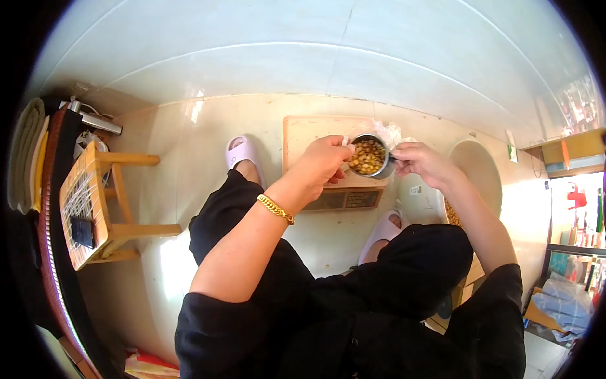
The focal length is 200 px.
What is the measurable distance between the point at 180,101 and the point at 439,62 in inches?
39.70

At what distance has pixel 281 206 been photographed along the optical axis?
23.2 cm

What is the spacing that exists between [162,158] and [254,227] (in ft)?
2.492

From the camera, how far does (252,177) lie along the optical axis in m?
0.590

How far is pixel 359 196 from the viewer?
65.4 cm

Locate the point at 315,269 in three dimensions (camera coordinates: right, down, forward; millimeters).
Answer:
(43, 293, 694)

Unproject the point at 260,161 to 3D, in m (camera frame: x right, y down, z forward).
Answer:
(-0.147, -0.096, 0.686)

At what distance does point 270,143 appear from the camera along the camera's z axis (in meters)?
0.713

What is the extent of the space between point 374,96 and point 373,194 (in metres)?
0.391

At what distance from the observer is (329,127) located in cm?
60.6

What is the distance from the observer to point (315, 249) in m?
0.706

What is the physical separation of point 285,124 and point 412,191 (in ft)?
1.501

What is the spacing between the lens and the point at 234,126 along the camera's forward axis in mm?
719

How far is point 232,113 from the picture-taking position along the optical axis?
2.380 feet

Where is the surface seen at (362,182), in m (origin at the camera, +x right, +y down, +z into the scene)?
(0.184, -0.022, 0.606)

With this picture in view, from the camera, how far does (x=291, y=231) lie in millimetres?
722

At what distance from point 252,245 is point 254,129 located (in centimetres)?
59.6

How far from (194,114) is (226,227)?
692 mm
